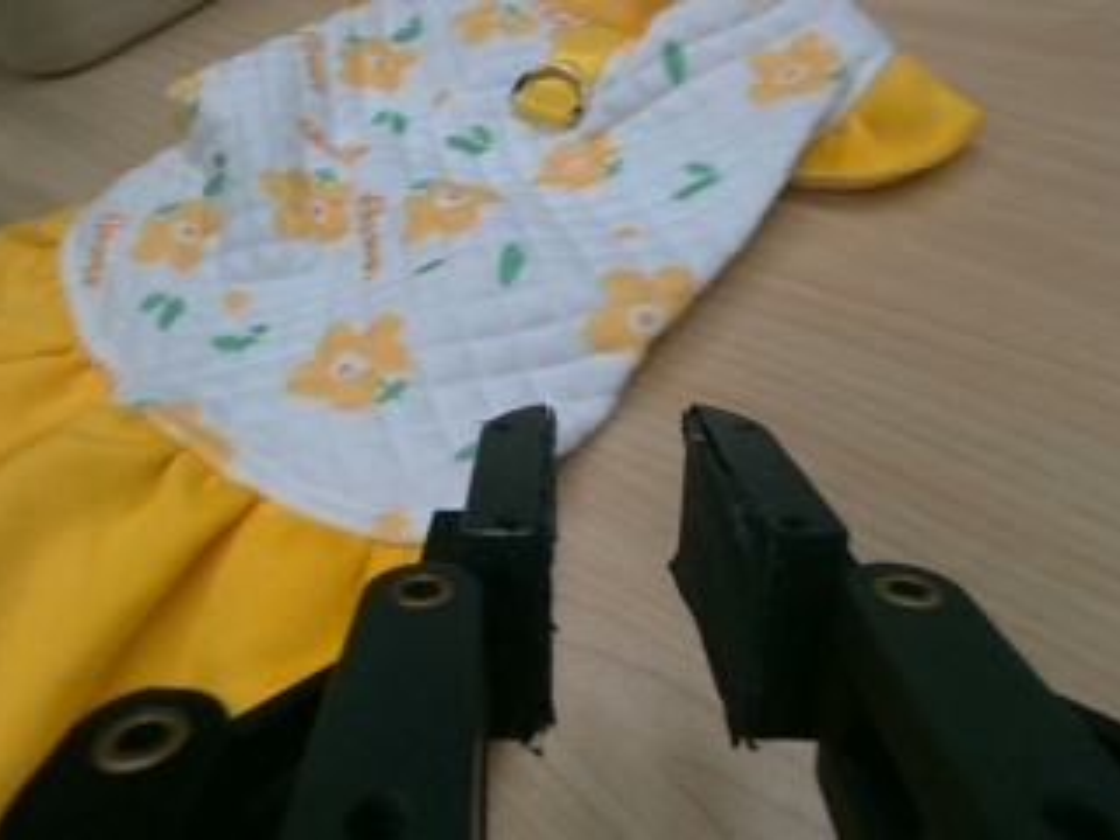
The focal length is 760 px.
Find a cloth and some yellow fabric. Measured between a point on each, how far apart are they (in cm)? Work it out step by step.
Cloth: pixel (75, 551), depth ≈ 15.2 cm
Yellow fabric: pixel (911, 120), depth ≈ 20.9 cm
Gap across the image ≈ 22.4 cm
Depth gap = 20.9 − 15.2 = 5.7 cm
Total distance = √(gap across the image² + depth gap²) = √(22.4² + 5.7²) = 23.1 cm
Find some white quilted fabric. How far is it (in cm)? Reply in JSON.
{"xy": [390, 267], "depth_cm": 20.4}
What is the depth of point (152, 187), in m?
0.231
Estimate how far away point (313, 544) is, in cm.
15.9
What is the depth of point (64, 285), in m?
0.217
